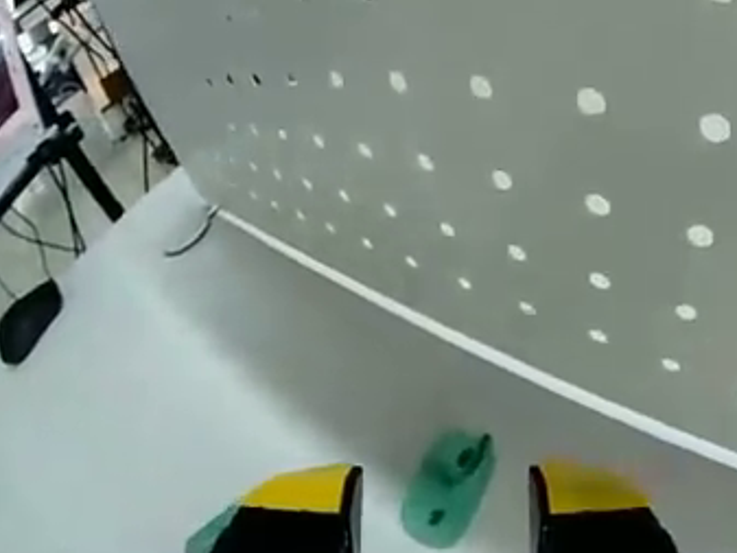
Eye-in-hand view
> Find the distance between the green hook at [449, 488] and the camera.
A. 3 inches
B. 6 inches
B
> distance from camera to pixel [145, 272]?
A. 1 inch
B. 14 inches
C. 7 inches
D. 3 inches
B
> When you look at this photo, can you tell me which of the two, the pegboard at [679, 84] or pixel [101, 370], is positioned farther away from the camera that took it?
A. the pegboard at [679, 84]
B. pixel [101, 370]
B
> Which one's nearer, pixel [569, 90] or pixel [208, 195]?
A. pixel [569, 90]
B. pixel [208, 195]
A
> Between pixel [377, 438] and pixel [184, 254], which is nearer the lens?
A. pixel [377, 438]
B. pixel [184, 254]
A
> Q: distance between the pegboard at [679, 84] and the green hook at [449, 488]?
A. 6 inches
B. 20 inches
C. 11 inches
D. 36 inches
A
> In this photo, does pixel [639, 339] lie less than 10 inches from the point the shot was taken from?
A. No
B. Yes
B
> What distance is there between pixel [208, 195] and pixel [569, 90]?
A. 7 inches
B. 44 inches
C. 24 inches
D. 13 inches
D
